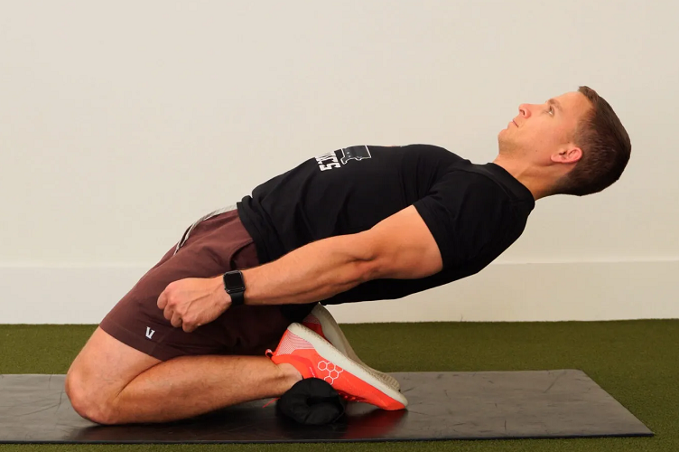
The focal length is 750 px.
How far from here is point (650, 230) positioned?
3.69m

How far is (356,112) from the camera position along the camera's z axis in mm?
3533

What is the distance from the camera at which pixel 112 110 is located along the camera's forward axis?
3496 mm

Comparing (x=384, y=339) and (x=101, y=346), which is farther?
(x=384, y=339)

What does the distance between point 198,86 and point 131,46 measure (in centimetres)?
35

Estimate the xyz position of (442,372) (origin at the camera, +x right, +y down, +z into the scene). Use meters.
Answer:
(0.36, 0.52, 2.65)

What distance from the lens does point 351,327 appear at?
3.54 meters

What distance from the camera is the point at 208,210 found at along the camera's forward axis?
11.7 feet

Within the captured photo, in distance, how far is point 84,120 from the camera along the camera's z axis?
138 inches

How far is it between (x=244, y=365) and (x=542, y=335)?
68.1 inches

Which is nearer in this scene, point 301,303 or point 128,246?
point 301,303

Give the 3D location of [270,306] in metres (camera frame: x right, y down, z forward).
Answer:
(-0.20, 0.23, 2.19)

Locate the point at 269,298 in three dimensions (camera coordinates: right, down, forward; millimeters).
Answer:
(-184, 191, 1984)

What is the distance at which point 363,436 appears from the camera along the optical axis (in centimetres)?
198

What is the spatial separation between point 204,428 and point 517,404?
939 mm

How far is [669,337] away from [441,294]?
3.35 ft

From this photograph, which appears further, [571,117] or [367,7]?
[367,7]

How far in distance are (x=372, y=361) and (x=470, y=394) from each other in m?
0.63

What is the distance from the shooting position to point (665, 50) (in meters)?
3.59

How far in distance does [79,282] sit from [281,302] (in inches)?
74.1

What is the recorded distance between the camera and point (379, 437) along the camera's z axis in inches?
77.7
